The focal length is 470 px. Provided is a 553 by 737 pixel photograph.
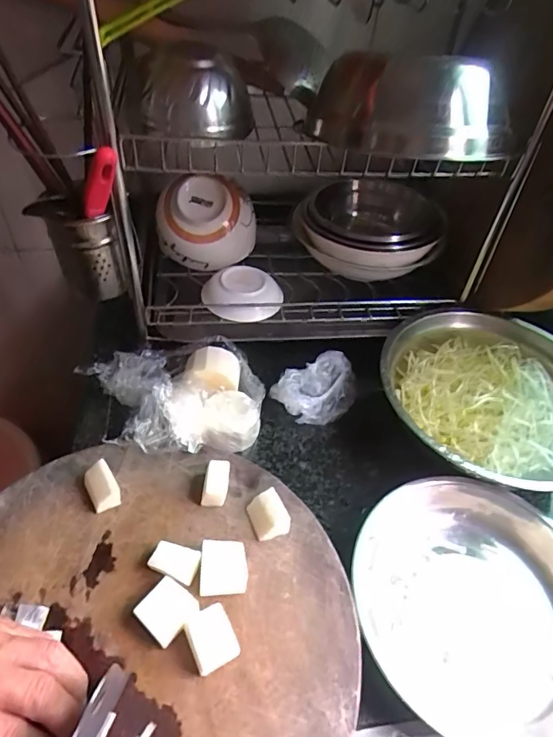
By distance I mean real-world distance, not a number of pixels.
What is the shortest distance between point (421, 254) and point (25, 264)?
23.92 inches

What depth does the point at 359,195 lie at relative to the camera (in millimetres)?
667

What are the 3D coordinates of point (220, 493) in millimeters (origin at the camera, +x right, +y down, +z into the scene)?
(-47, 104, 392)

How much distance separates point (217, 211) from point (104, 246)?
154 millimetres

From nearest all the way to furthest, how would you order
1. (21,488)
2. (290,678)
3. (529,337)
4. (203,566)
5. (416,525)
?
(290,678) < (203,566) < (21,488) < (416,525) < (529,337)

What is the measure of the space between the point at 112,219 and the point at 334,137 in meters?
0.214

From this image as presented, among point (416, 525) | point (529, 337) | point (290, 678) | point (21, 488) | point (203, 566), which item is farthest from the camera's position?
point (529, 337)

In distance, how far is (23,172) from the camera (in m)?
0.628

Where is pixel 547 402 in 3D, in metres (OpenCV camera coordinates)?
(0.284, 0.036, 0.496)

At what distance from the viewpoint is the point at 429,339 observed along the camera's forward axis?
0.549 metres

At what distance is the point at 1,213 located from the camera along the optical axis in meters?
0.677

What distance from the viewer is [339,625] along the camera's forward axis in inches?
13.41

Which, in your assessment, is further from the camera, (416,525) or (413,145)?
(416,525)

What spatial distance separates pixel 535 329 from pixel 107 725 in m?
0.549

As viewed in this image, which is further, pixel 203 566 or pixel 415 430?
pixel 415 430

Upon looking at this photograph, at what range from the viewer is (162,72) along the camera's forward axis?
429 mm

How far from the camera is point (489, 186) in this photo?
58.4 cm

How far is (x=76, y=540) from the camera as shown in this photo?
36.3cm

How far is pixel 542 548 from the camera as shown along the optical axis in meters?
0.414

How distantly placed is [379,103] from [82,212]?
28.3cm

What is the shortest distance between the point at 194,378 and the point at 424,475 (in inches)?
9.57

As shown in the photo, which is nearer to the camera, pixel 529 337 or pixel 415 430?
pixel 415 430

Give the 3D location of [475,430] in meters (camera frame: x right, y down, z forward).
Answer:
(0.196, 0.061, 0.465)
